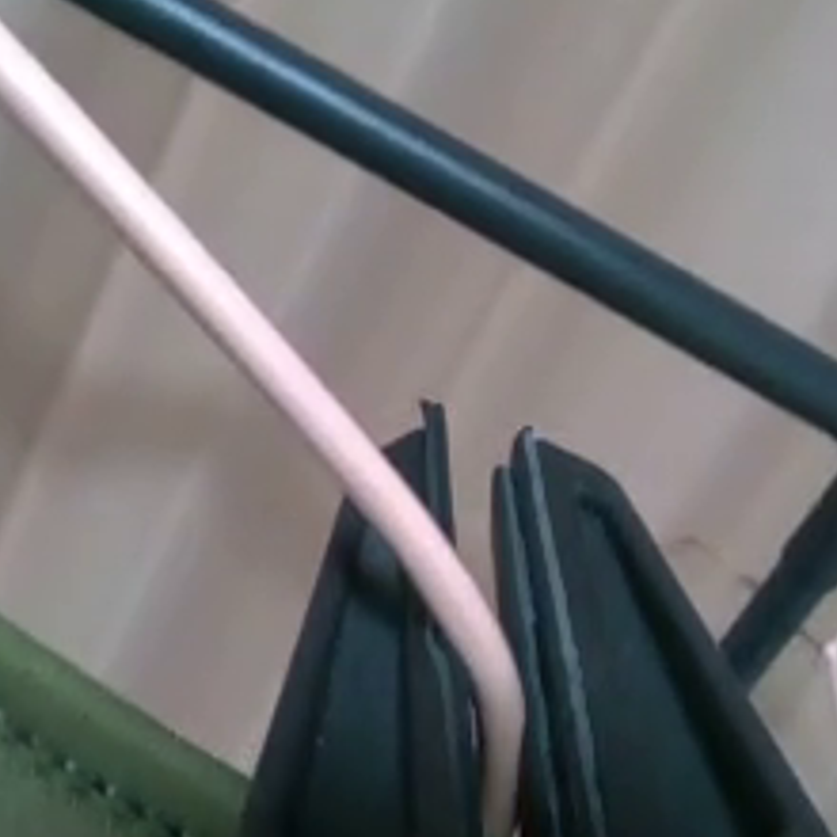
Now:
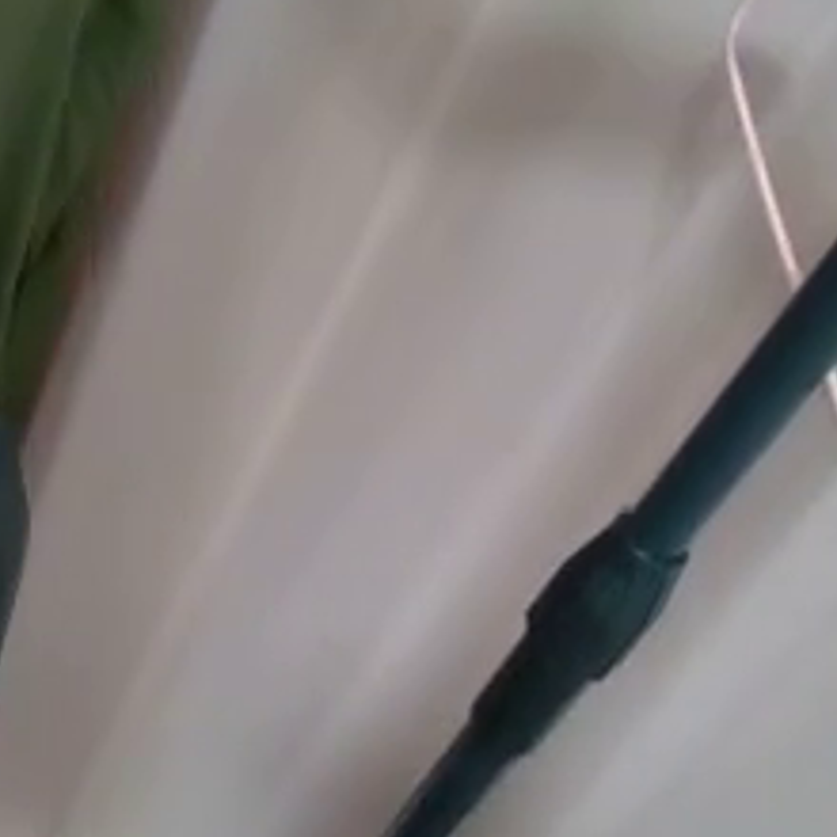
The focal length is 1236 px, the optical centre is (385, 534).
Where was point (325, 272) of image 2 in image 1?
[222, 689]
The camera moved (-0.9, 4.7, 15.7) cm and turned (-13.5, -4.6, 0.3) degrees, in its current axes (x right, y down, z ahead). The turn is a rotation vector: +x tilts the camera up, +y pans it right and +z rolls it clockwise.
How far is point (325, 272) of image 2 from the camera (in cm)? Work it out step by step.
Match in image 1: (222, 689)
Lens distortion: small
With the camera's turn undone = (222, 689) rotated by (13.5, 4.6, -0.3) degrees = (323, 397)
Shift in y = 397 - 272 = 125 px
Pixels from centre = 397 - 534 = -137 px
Depth = (focal length · move down - pixels from centre · move ahead) / shift = (1236 · 4.7 - (-137) · 15.7) / 125 = (5809.2 - (-2150.9)) / 125 = 7960.1 / 125 = 63.7 cm
